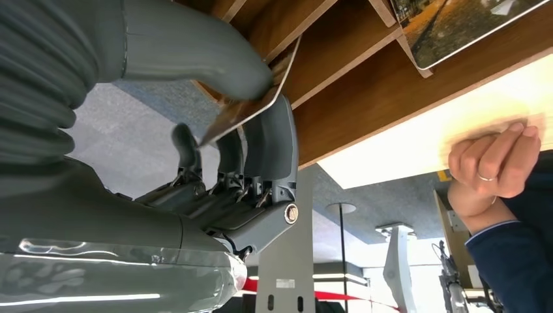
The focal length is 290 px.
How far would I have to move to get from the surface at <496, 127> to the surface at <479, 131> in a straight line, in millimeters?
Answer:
approx. 17 millimeters
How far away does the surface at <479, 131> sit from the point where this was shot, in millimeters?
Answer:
approx. 341 millimeters
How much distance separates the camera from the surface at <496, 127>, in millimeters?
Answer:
approx. 333 millimeters
